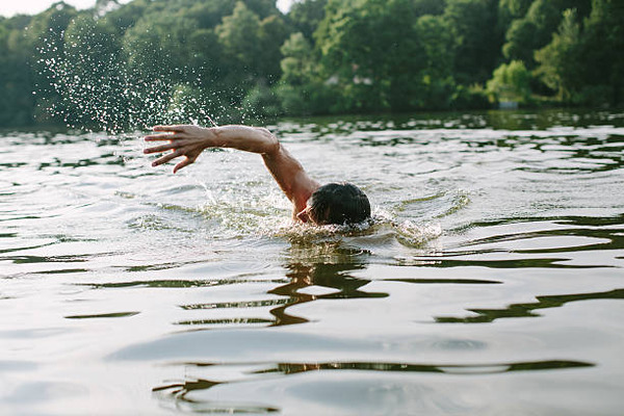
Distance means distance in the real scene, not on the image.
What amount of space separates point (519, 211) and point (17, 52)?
54734 millimetres

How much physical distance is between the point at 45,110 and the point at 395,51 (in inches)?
1159

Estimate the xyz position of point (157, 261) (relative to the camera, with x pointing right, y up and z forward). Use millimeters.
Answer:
(-1137, -394, 4418)

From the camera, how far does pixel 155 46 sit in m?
35.9

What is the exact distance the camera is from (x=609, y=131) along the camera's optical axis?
1568 centimetres

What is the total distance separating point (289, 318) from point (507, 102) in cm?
4602

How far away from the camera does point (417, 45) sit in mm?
53312

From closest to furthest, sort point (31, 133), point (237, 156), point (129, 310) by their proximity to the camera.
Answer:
1. point (129, 310)
2. point (237, 156)
3. point (31, 133)

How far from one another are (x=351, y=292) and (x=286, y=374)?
1120 millimetres

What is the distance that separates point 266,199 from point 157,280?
402cm

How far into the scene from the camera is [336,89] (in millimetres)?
50094

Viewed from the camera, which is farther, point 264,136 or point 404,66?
point 404,66

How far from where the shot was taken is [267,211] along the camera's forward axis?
6.91 meters

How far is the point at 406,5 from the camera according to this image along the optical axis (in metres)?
53.9

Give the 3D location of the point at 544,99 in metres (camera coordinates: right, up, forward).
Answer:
(17.91, 8.37, 46.22)

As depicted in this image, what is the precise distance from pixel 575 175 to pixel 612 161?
151 centimetres

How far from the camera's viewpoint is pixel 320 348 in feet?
8.66

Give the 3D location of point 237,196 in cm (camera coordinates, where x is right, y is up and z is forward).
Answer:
(-101, 16, 816)

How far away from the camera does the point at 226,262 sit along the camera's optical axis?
169 inches

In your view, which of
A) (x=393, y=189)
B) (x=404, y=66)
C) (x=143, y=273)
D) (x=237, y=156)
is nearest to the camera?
(x=143, y=273)

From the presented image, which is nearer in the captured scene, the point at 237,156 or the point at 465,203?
the point at 465,203

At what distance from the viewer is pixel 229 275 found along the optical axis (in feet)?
13.0

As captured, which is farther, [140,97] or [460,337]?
[140,97]
